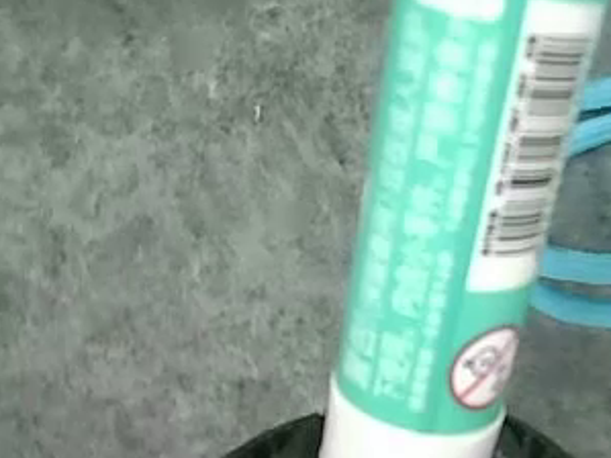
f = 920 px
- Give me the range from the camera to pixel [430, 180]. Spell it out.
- Ninety-four millimetres
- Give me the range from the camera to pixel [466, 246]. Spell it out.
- Ninety-five millimetres
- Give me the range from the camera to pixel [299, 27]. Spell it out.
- One hundred eighty-two millimetres
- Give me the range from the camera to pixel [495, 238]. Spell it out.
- Ninety-five millimetres
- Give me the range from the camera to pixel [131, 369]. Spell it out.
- One hundred ninety-four millimetres
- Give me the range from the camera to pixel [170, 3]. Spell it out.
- One hundred eighty-two millimetres
